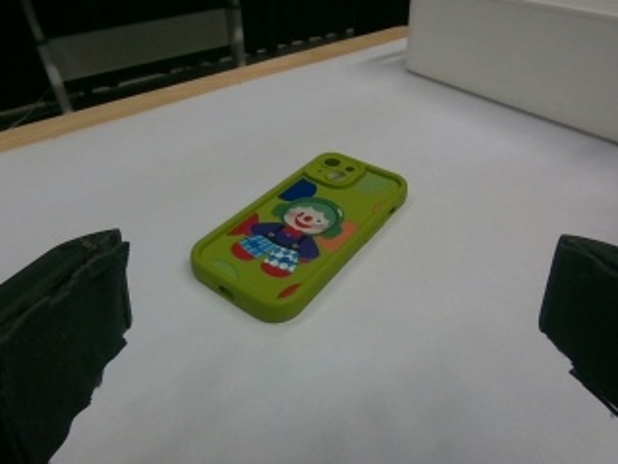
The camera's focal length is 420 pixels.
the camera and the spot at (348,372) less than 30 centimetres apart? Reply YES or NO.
YES
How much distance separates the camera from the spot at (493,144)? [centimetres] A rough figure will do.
Estimated at 36 centimetres.
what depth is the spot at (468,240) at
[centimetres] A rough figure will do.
That's 27 centimetres.
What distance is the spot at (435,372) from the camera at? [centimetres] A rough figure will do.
Around 20 centimetres.
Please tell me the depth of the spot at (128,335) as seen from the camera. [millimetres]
That's 209 millimetres.
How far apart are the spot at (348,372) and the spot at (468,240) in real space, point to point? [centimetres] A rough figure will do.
I'd say 12 centimetres.
